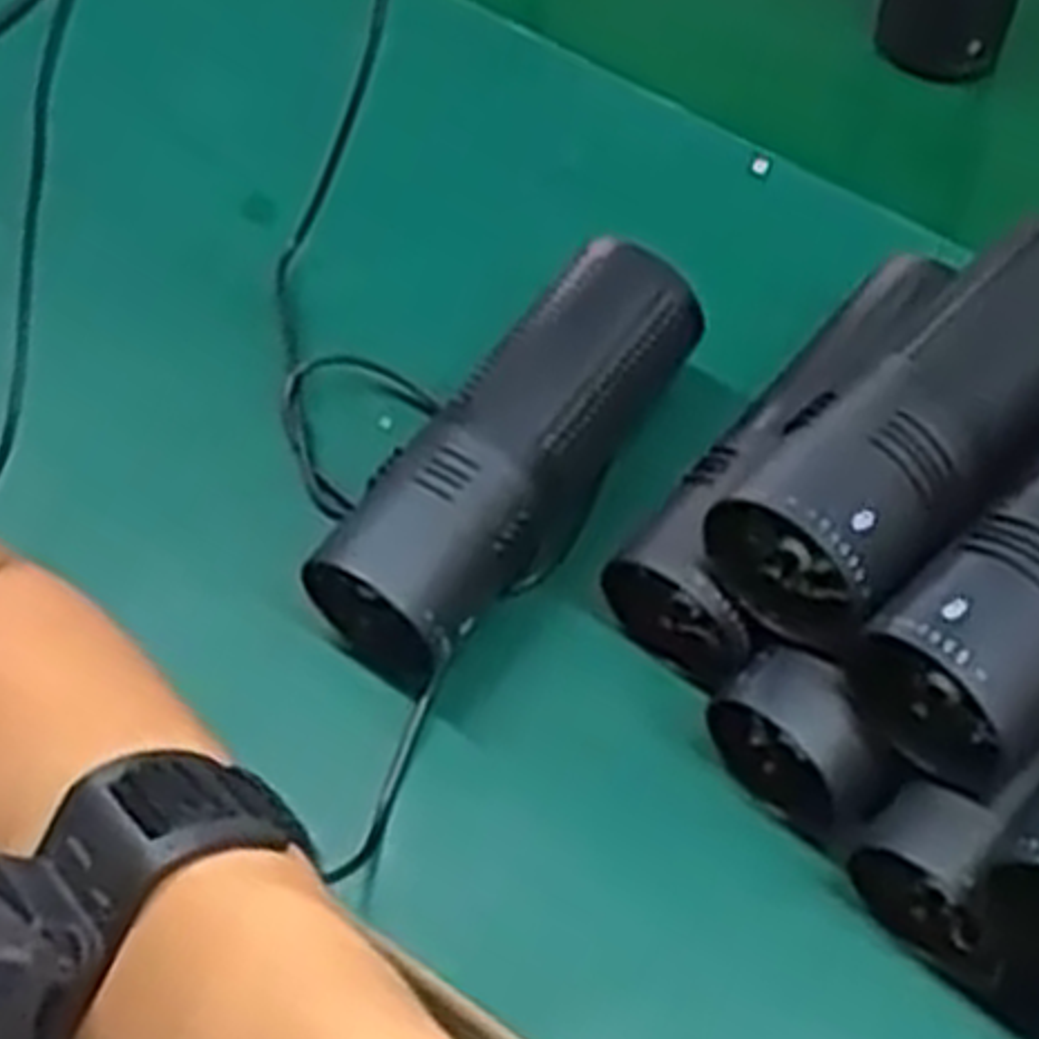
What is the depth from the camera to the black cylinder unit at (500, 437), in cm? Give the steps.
Edges: (685, 281), (348, 646)
Real span across the view ≈ 16.9 cm
Span in pixels = √((685 - 348)² + (646 - 281)²) = 497 px
Focal length ≈ 1760 px
Distance from the camera = focal length · real span / span in pixels = 1760 · 16.9 / 497 = 59.8 cm
